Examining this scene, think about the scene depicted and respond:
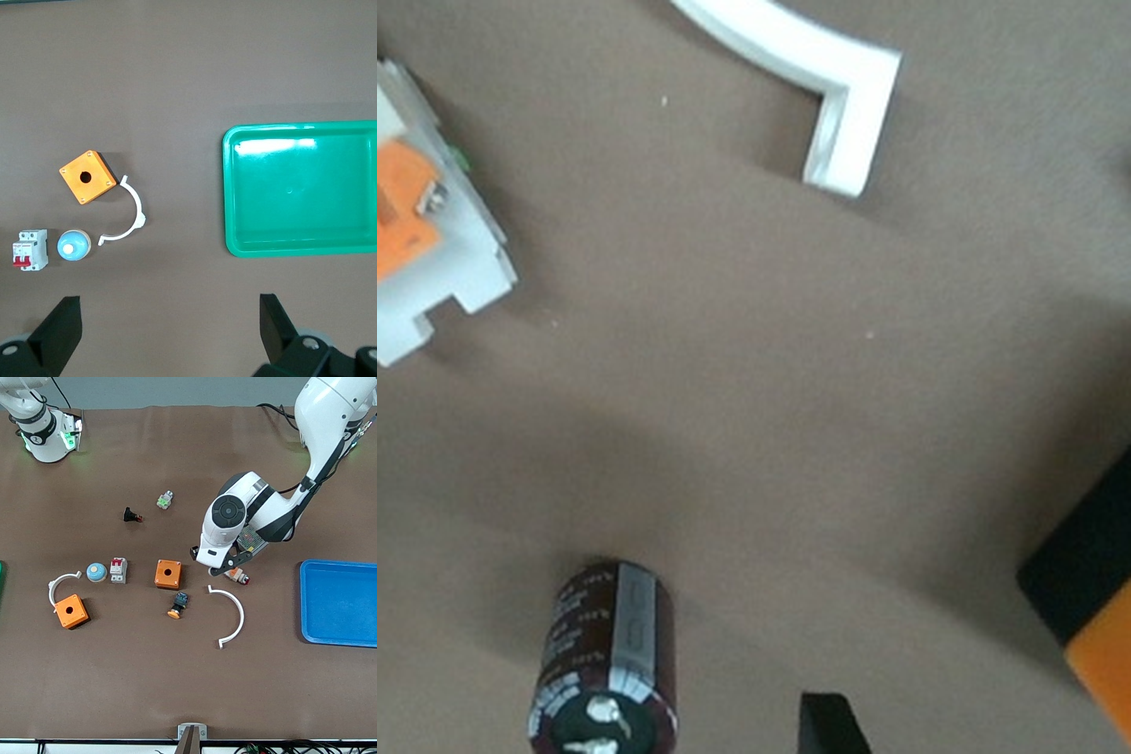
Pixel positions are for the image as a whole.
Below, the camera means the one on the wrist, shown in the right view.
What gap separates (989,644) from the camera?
9.24 inches

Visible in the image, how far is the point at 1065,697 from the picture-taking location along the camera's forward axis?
241 millimetres

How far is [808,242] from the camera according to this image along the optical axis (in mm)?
202

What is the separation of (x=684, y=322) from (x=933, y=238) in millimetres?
55

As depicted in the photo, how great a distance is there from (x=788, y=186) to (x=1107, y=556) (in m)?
0.103

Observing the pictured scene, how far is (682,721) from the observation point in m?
0.235

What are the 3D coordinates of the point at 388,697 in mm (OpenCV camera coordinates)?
(-92, 81, 225)

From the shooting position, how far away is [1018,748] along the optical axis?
0.802 feet

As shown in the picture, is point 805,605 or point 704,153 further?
point 805,605

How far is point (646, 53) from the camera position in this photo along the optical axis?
0.188 metres

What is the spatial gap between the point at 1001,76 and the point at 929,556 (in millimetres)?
107

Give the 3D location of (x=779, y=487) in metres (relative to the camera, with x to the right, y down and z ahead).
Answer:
(0.005, 0.025, 0.218)

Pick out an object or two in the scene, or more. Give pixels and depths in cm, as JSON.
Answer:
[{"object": "capacitor", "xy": [605, 673], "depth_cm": 17.7}]

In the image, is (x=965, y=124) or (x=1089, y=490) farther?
(x=1089, y=490)

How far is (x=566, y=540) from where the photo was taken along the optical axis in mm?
217

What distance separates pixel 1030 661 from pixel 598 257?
144mm

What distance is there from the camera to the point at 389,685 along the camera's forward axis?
224 millimetres

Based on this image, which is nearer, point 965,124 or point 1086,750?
point 965,124
